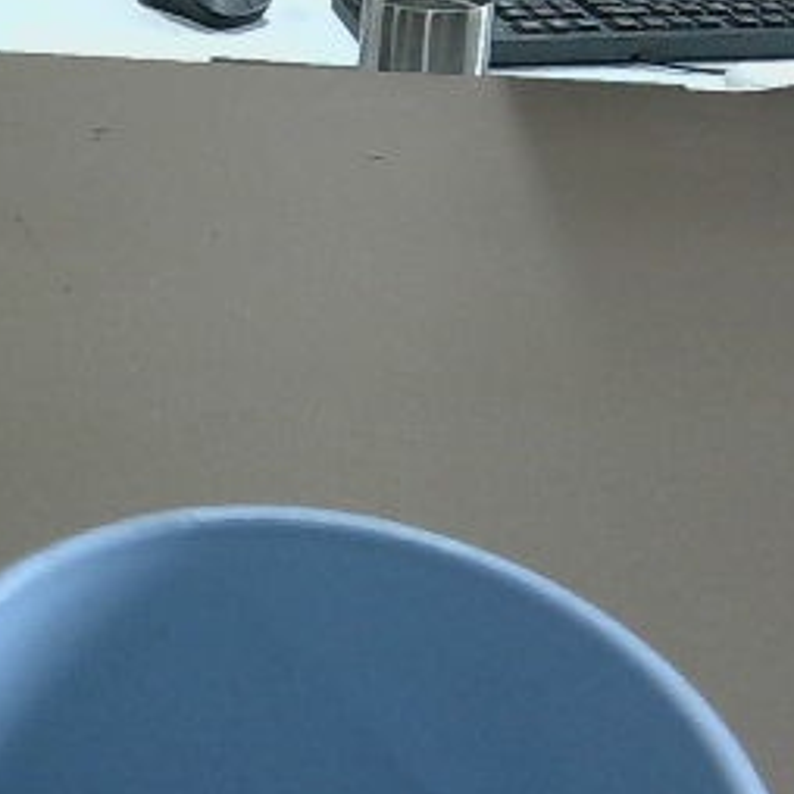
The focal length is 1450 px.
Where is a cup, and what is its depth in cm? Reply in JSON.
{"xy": [426, 23], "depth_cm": 61.7}
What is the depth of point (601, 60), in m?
0.90
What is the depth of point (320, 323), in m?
0.41
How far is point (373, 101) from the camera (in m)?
0.57
